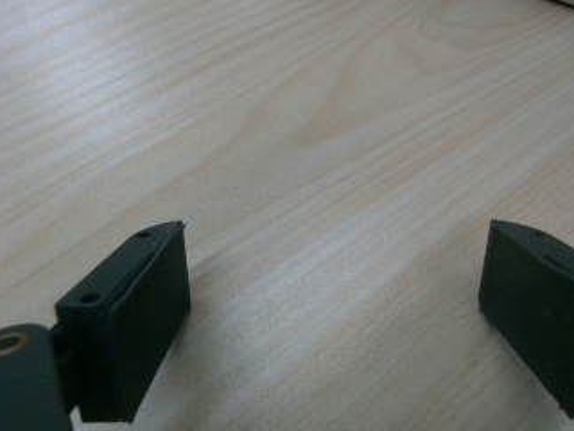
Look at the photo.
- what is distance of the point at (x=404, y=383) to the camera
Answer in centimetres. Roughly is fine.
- The camera is 9 centimetres from the point at (x=404, y=383).
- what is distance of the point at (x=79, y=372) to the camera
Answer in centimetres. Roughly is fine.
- The camera is 6 centimetres from the point at (x=79, y=372).
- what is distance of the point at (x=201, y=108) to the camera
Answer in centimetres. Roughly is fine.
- The camera is 14 centimetres from the point at (x=201, y=108).
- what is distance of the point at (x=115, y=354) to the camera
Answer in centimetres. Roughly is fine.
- The camera is 6 centimetres from the point at (x=115, y=354).
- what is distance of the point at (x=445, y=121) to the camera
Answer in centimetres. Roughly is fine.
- The camera is 14 centimetres from the point at (x=445, y=121).
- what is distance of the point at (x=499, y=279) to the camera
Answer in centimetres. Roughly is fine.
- The camera is 8 centimetres from the point at (x=499, y=279).
